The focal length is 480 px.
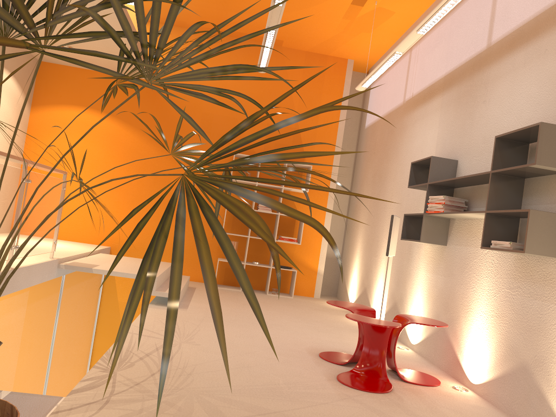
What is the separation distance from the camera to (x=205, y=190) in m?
1.30

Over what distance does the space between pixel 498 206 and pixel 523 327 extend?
0.82m

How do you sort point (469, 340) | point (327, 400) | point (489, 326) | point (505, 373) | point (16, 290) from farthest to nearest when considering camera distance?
point (16, 290) → point (469, 340) → point (489, 326) → point (505, 373) → point (327, 400)

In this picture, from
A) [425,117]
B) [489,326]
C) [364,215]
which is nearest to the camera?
[489,326]

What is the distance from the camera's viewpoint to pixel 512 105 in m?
3.65

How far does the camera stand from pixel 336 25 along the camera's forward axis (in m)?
6.59

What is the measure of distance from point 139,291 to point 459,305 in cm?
341

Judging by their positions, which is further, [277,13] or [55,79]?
[55,79]

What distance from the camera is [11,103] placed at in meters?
6.54

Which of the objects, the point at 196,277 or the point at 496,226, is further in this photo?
the point at 196,277

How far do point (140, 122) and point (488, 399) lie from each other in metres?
5.96

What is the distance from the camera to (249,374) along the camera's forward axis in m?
3.21

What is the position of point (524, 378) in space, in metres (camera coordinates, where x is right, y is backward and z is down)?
(1.56, -3.05, 1.07)

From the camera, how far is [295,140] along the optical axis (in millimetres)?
7609

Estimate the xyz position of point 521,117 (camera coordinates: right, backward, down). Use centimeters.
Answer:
(177, -351, -67)

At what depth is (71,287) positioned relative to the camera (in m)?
5.70

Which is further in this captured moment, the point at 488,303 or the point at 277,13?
the point at 277,13

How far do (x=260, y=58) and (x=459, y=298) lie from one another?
323 cm

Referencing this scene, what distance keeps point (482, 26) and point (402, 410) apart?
11.0 feet

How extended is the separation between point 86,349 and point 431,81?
5.82 meters

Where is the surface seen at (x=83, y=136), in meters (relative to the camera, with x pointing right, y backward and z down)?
(-0.77, -1.90, -0.29)

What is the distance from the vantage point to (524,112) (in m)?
3.48

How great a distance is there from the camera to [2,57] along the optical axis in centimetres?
148
